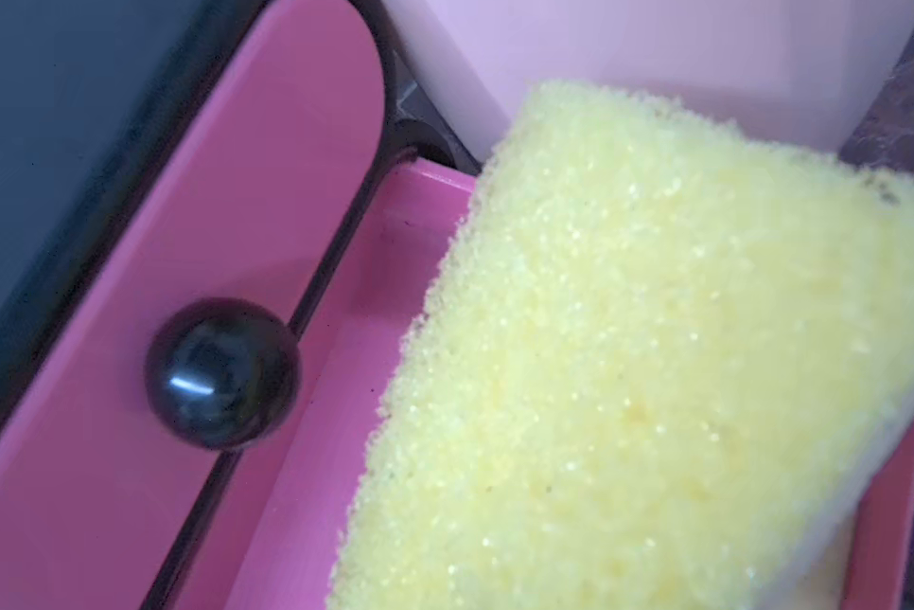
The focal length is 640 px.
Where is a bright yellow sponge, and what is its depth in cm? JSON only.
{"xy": [705, 304], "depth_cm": 8.0}
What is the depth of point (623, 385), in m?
0.08
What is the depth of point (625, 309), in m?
0.09
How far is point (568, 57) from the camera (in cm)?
14.9
